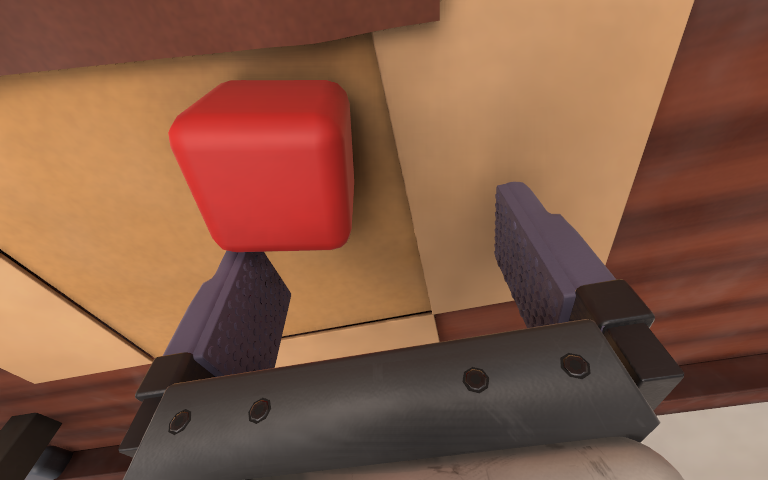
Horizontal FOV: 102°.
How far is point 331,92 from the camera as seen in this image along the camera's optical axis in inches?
4.10

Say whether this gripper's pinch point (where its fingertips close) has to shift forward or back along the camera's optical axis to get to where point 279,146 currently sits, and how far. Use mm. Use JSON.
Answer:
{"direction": "back", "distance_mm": 46}

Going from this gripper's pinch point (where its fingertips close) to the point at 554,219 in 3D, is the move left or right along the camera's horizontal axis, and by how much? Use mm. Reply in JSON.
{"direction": "right", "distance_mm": 53}

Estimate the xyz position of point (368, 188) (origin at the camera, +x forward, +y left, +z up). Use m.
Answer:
(0.152, 0.008, 0.025)

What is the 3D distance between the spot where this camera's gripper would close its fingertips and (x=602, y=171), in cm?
11.2

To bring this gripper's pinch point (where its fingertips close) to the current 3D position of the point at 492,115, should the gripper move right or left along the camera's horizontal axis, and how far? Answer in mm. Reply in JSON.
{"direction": "right", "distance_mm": 46}

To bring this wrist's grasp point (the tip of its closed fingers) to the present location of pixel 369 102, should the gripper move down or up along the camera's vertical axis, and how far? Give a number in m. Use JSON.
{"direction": "up", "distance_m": 0.059}

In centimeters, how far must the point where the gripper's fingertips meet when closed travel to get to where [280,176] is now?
5.4

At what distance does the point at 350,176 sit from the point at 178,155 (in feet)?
0.174

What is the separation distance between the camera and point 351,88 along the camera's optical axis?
12.3 centimetres

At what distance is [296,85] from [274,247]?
0.186 feet

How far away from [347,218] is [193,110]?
0.054m

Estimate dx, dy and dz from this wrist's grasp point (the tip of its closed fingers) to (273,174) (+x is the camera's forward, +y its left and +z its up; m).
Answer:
(-0.041, 0.031, 0.022)

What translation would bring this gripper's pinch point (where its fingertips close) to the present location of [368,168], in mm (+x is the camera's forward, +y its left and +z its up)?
(14, 6, 36)

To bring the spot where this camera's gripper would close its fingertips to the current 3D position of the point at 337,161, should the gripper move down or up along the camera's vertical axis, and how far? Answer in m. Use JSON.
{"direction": "up", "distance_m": 0.026}

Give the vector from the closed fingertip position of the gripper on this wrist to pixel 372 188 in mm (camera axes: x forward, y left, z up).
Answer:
(21, 4, 28)

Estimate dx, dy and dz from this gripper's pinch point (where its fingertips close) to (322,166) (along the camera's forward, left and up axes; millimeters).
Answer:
(-41, 16, 24)

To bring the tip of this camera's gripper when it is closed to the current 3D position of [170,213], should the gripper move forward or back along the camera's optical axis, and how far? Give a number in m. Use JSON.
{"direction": "forward", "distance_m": 0.026}

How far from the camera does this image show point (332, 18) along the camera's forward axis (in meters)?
0.100

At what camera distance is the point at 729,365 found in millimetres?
286
